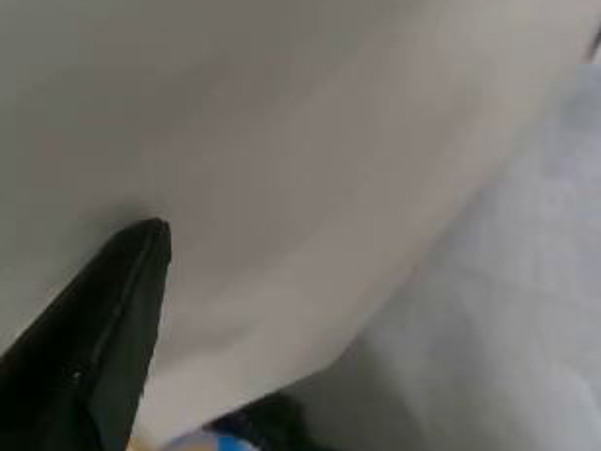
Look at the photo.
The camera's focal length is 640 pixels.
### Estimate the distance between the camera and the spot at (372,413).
Roughly 72.5 cm

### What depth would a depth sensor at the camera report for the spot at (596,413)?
Roughly 67.2 cm

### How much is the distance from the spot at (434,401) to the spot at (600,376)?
Roughly 18.6 cm

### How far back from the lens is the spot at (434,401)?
Roughly 71.0 cm

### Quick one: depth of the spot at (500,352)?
Roughly 70.0 cm

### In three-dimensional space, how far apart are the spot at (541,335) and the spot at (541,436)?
Roughly 11.3 cm

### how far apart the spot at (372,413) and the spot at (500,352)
Roughly 16.3 cm

